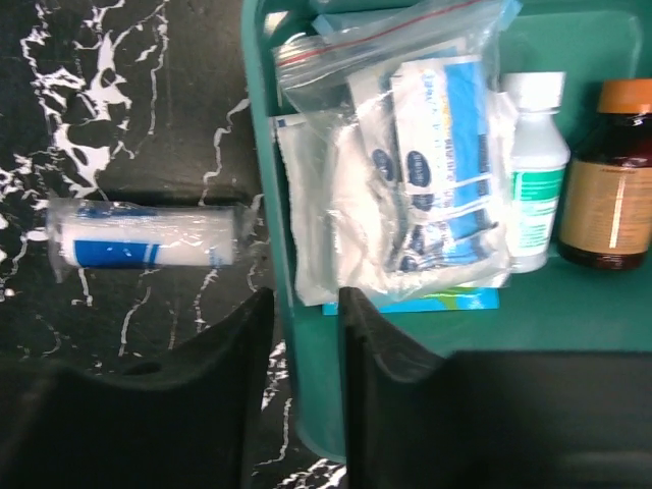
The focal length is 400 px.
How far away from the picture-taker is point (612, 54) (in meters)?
0.22

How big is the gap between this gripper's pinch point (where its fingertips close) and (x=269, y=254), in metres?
0.10

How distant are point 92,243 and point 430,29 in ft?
0.59

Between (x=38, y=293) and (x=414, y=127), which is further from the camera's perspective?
(x=38, y=293)

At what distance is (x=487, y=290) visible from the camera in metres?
0.20

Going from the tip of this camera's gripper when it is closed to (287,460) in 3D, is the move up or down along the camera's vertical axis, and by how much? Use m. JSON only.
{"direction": "down", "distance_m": 0.145}

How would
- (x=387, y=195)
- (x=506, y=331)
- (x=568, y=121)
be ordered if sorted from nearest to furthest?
(x=387, y=195), (x=506, y=331), (x=568, y=121)

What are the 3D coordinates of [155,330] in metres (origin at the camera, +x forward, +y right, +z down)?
(0.249, -0.107, 0.051)

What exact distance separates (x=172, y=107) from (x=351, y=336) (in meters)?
0.17

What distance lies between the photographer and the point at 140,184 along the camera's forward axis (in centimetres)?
21.5

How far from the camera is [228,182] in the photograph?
0.724 ft

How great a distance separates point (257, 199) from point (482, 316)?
0.14 meters

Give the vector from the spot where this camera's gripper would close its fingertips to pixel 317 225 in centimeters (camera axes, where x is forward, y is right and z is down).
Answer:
(2.5, 0.4, -2.7)

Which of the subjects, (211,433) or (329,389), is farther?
(329,389)

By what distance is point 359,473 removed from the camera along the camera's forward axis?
0.08 m

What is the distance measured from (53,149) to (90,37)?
5.9 centimetres

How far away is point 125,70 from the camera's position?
0.637 ft

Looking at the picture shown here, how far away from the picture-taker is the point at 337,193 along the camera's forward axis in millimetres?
168

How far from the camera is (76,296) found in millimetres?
235

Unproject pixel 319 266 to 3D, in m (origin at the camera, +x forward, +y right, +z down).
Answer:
(0.177, -0.003, 0.008)

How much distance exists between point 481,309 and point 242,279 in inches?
5.37

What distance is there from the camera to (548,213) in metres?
0.20

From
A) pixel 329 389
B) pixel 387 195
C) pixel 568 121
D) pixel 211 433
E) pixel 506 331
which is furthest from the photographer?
pixel 568 121

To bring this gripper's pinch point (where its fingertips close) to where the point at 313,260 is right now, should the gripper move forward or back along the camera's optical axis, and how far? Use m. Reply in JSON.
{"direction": "forward", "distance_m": 0.029}

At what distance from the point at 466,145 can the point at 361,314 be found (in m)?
0.10

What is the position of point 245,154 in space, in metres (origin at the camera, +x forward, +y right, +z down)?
(0.216, -0.044, -0.051)

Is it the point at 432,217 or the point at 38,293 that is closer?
the point at 432,217
